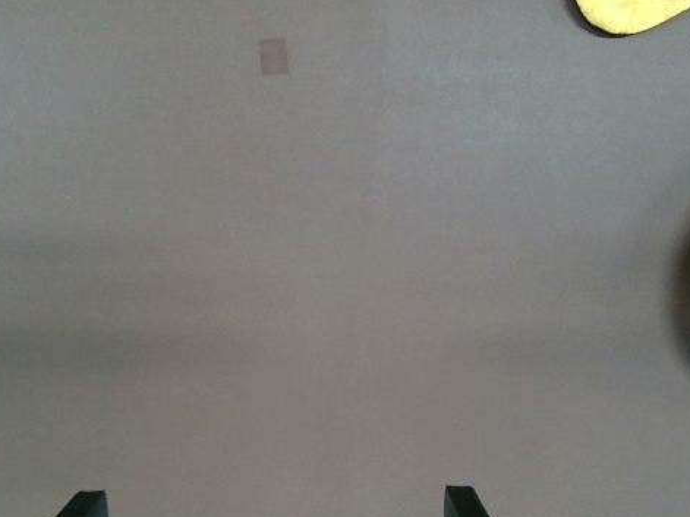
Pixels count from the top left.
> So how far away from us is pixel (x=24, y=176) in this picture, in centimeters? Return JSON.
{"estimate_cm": 48.6}
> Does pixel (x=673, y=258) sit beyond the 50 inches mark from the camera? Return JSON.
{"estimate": false}
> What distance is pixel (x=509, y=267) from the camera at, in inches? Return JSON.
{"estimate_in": 22.0}
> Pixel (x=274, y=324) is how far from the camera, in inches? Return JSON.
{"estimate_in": 21.2}
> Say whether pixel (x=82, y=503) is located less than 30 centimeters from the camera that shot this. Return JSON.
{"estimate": true}
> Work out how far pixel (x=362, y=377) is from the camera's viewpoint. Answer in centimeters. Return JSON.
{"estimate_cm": 56.0}
